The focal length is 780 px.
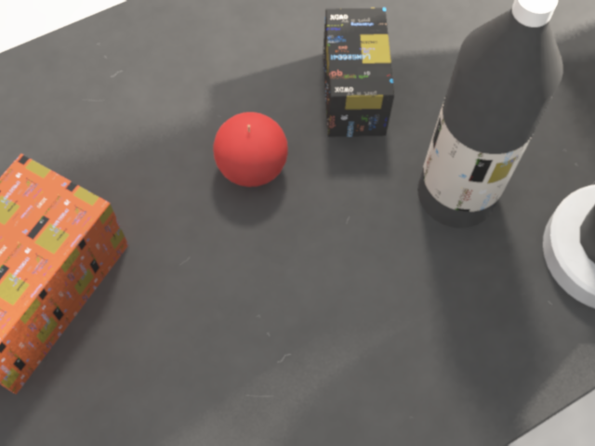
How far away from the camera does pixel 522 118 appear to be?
65.8 centimetres

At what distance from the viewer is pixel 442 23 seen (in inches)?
38.22

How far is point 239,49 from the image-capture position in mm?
949

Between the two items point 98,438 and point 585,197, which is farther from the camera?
point 585,197

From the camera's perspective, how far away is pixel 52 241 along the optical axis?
2.389ft

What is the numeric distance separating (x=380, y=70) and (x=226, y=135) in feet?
0.591

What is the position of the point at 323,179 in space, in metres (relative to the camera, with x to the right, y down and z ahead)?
(0.030, -0.048, 0.872)

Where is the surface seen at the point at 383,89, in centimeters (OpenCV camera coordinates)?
(9.1, -14.1, 82.9)

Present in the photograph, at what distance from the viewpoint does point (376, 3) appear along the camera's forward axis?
3.228 ft

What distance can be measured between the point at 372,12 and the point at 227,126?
0.700ft

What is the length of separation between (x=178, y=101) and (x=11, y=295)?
31.8 centimetres

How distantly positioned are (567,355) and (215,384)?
354 millimetres

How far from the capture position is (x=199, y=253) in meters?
0.831

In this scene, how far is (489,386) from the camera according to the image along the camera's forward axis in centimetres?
77.2

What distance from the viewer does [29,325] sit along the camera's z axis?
0.719 meters
